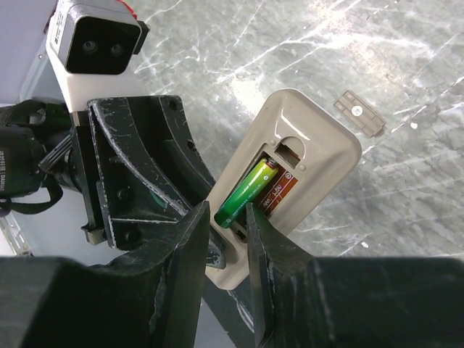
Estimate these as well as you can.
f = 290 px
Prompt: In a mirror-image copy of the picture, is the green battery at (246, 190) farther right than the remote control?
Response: yes

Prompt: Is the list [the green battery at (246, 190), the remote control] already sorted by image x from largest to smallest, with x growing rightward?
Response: no

